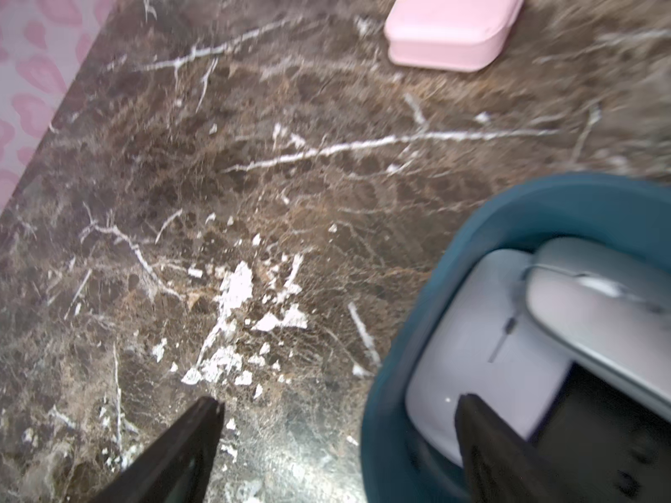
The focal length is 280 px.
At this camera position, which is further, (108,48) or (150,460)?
(108,48)

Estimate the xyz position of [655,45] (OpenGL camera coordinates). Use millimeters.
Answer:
(205, 123, -182)

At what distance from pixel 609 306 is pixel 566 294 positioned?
0.049 feet

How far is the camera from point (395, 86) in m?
0.243

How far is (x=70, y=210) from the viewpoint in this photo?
0.368 meters

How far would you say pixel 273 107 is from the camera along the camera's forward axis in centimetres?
28.9

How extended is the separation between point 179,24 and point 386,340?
0.491 metres

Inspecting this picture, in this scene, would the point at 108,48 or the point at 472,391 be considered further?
the point at 108,48

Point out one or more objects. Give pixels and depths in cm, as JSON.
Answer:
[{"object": "box", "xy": [587, 195], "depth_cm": 12.0}, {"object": "tabletop", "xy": [240, 195], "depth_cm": 27.0}]

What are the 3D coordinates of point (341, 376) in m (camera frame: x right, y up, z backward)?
(0.004, -0.079, -0.191)

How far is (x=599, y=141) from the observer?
17.8 centimetres

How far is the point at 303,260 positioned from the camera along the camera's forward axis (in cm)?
22.7

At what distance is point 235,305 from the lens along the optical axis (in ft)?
0.779

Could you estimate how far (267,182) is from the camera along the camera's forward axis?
263mm

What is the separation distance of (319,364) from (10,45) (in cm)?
65.0

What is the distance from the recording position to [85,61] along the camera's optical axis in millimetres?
481

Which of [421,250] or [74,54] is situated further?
[74,54]

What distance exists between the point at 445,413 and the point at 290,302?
0.125 metres
